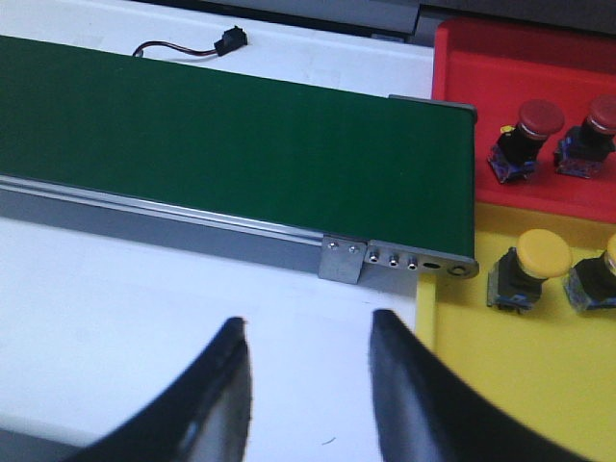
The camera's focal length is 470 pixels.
Question: If this photo were cropped to just its right half, would most of the red tray at (x=493, y=64) survive the crop?
Answer: Yes.

Question: Is the pixel column number of the yellow button at (x=544, y=254) lower than that of the image's centre column?
Answer: No.

